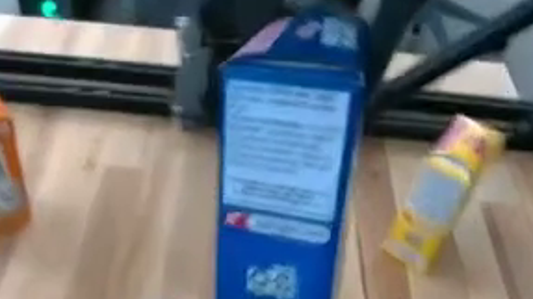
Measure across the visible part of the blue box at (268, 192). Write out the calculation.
Real size ≈ 4.0 cm
Opposite edges: (219, 189), (345, 197)
Apparent size = √((345 − 219)² + (197 − 189)²) = 126 px
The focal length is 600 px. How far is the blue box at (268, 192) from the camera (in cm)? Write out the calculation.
Depth = focal length × real size ÷ apparent size = 600 × 4.0 ÷ 126 = 19.0 cm
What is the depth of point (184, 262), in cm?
54.7
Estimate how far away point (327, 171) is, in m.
0.18
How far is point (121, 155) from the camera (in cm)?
64.1
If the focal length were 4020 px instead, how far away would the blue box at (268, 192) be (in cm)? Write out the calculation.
Depth = focal length × real size ÷ apparent size = 4020 × 4.0 ÷ 126 = 127.6 cm
